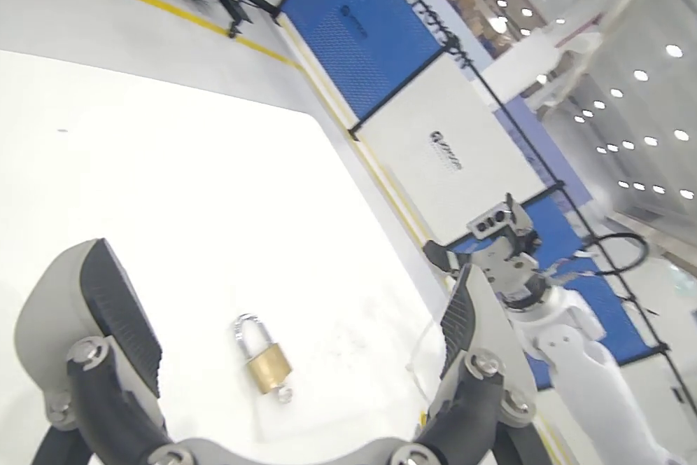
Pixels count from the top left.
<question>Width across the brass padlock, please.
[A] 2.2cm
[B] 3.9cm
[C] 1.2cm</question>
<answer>[B] 3.9cm</answer>
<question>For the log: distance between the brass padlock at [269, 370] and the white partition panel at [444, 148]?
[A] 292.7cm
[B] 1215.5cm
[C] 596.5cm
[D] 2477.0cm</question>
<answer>[A] 292.7cm</answer>
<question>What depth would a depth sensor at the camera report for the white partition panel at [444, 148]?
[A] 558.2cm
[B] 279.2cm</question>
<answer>[B] 279.2cm</answer>
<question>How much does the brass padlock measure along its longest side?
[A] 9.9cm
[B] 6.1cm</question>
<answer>[A] 9.9cm</answer>
